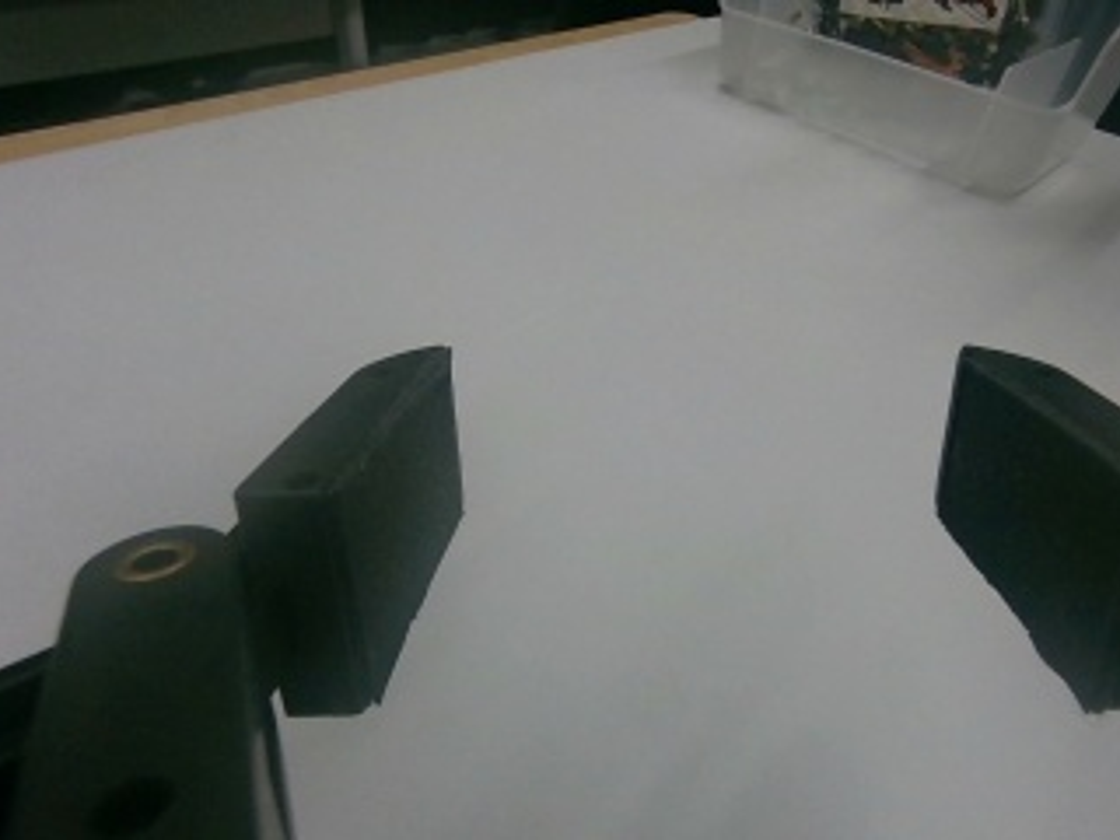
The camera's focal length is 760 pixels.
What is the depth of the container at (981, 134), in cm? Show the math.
Actual span ≈ 20.8 cm
Edges: (747, 98), (1107, 98)
Apparent span = 1107 − 747 = 360 px
Depth = focal length × actual span ÷ apparent span = 760 × 20.8 ÷ 360 = 43.9 cm
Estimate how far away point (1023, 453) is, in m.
0.088
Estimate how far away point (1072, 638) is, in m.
0.082
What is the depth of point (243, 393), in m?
0.240
